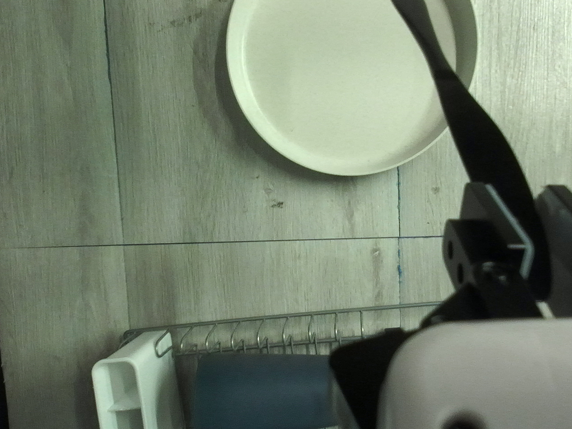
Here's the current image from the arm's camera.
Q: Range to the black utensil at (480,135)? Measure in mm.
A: It's about 161mm away.
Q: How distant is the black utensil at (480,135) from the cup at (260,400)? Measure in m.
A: Estimated: 0.342m.
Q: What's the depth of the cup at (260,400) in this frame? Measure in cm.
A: It's roughly 42.4cm from the lens.
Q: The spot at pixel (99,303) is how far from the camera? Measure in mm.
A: Roughly 546mm.
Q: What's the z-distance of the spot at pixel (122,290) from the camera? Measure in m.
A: Depth: 0.541m.
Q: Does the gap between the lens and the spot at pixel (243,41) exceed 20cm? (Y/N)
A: Y
